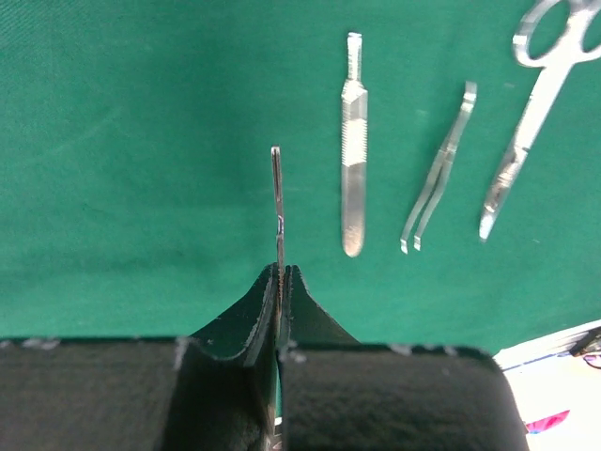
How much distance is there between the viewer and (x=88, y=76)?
112mm

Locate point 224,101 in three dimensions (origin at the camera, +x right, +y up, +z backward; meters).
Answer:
(-0.026, 0.045, -0.129)

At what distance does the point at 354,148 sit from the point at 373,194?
0.032 meters

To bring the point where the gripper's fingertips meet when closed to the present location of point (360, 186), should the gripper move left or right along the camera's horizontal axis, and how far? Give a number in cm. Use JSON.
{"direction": "right", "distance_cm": 3.4}

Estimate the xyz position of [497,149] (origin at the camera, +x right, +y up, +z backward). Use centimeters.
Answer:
(10.0, 4.0, -18.4)

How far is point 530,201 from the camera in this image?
0.731 ft

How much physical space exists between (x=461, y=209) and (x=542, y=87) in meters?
0.072

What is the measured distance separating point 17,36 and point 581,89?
22.1 centimetres

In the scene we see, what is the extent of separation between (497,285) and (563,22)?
20.2 cm

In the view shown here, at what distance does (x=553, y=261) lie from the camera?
290 mm

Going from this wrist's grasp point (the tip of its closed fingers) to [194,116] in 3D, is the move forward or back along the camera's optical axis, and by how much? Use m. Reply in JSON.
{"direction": "back", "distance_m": 0.019}

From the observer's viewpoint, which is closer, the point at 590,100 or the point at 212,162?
the point at 212,162

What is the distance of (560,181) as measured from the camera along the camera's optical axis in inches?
8.55

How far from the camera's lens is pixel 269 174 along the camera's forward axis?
0.157 metres

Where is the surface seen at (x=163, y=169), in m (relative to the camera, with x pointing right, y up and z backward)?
(-0.052, 0.023, -0.141)

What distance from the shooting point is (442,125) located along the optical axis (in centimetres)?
16.3

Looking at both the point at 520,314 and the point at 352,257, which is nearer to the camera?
the point at 352,257

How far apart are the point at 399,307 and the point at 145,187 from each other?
200 mm

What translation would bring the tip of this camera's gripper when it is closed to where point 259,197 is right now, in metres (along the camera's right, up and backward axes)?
(-0.012, 0.031, -0.014)

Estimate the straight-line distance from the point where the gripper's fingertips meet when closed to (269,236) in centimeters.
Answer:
3.7

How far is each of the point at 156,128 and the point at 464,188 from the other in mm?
156

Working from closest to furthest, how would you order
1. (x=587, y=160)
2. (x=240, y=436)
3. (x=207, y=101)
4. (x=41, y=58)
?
1. (x=240, y=436)
2. (x=41, y=58)
3. (x=207, y=101)
4. (x=587, y=160)

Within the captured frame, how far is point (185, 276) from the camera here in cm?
18.6

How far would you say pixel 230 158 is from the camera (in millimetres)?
146

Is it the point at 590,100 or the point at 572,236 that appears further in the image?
the point at 572,236

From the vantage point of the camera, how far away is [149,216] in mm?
155

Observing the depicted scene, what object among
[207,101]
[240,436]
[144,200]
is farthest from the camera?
[144,200]
